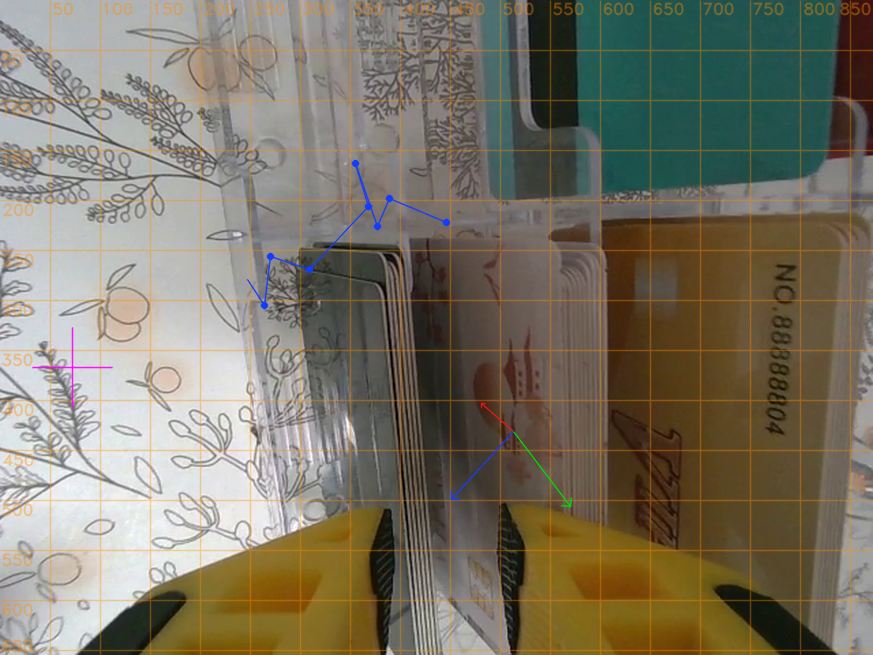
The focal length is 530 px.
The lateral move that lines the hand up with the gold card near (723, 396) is 37 mm to the right.
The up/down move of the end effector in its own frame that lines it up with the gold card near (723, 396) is 33 mm up.
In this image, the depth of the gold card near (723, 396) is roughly 71 mm.
